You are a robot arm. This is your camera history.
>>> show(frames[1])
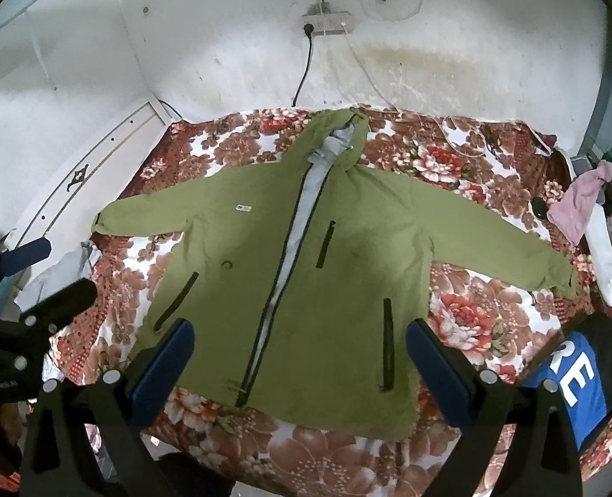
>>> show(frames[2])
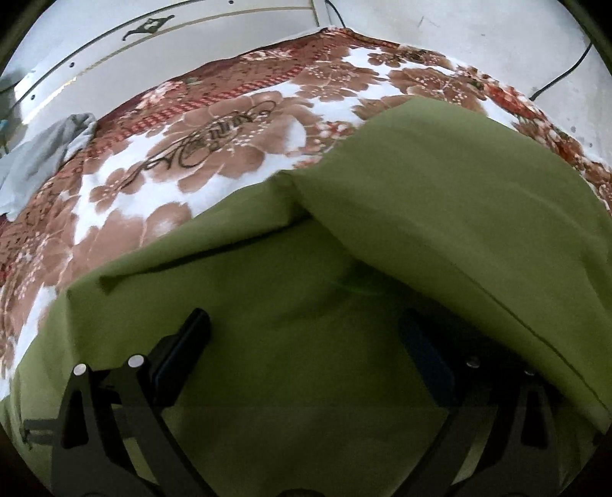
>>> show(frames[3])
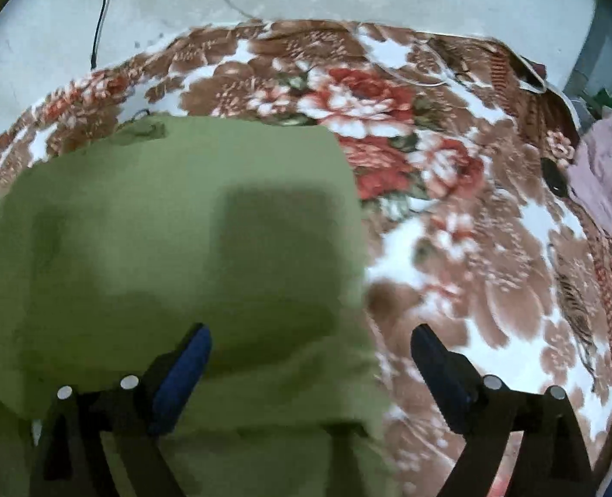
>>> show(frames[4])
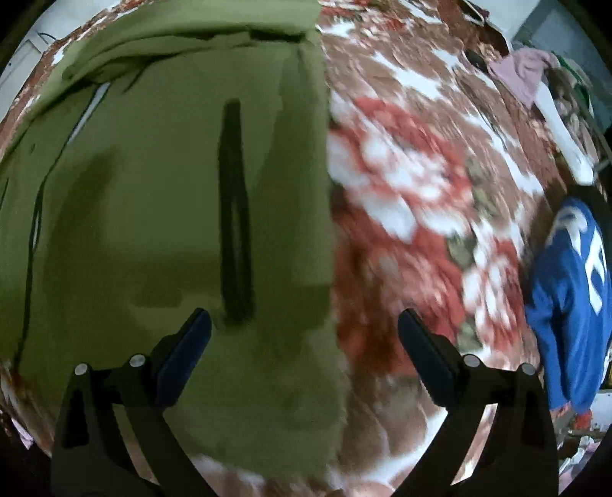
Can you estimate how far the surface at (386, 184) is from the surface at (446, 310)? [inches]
Somewhere around 4.7 inches.
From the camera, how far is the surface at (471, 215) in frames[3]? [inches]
The surface at (471, 215) in frames[3] sits about 10.2 inches away.
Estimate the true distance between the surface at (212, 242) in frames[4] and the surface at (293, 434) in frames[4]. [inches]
Best guess: 5.9 inches.
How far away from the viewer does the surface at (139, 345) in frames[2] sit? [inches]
Maybe 3.9 inches.
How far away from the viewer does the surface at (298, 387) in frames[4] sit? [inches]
Maybe 5.4 inches.
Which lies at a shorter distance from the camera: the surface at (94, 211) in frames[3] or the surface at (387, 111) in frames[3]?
Looks like the surface at (94, 211) in frames[3].
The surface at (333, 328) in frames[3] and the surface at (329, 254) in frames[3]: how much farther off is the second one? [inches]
Around 1.3 inches, I think.
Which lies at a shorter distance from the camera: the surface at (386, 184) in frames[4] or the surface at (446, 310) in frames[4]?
Closer: the surface at (446, 310) in frames[4]
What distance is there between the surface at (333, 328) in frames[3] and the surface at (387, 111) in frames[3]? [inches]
13.0 inches or so.
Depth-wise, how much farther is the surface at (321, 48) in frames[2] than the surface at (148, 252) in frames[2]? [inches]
It's 12.5 inches deeper.
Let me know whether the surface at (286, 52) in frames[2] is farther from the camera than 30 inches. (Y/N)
N
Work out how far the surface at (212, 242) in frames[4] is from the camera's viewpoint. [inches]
It's 6.0 inches away.
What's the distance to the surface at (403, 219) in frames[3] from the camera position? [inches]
9.8 inches, roughly.
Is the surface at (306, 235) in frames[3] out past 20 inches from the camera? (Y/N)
N
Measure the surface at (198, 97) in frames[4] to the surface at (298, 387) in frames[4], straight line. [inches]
~10.6 inches
